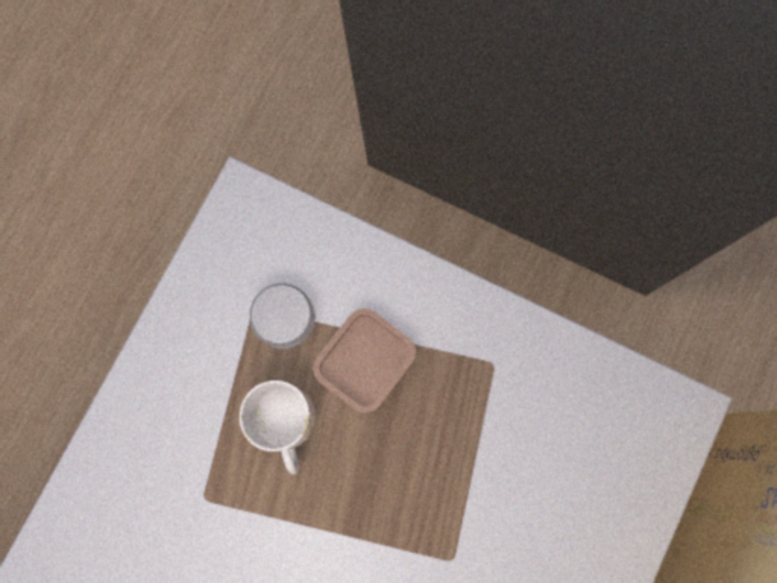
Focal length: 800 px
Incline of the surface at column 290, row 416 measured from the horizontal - 0 deg
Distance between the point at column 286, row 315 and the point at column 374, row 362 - 13 centimeters
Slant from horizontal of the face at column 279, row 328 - 0 deg
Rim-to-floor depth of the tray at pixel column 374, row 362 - 2 centimeters
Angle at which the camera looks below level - 79 deg
